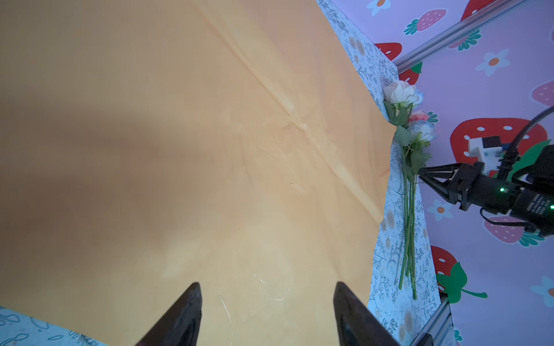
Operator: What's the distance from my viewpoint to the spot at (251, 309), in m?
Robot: Around 0.207 metres.
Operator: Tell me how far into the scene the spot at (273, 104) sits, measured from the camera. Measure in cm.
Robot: Looks like 27.4 centimetres.
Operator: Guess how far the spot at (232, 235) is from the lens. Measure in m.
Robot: Roughly 0.207 metres.
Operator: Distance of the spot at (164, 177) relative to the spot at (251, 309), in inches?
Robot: That's roughly 6.1 inches.
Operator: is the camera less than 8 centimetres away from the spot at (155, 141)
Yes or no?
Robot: no
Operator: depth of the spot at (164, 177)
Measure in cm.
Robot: Depth: 17.7 centimetres.
